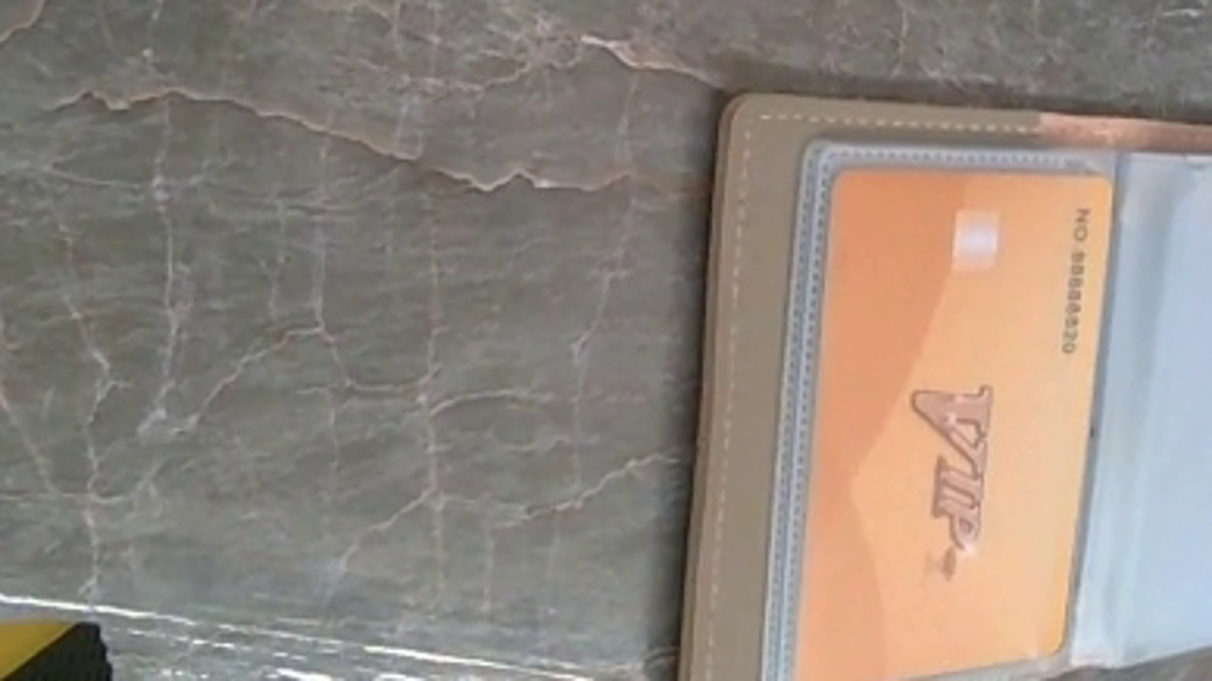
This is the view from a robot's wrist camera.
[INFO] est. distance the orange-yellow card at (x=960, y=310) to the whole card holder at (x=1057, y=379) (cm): 2.5
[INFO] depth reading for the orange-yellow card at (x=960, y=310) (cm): 19.9
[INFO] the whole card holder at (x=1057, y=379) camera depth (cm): 20.9
